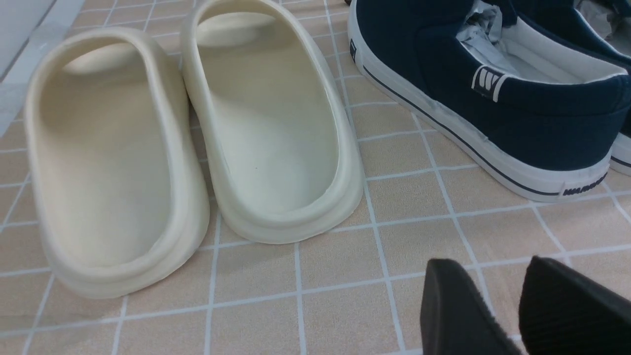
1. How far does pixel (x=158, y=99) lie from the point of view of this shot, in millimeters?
288
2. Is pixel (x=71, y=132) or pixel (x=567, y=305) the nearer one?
pixel (x=567, y=305)
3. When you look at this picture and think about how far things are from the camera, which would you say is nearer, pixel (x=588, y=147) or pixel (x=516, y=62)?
pixel (x=588, y=147)
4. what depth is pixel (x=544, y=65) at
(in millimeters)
301
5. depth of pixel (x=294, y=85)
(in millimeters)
327
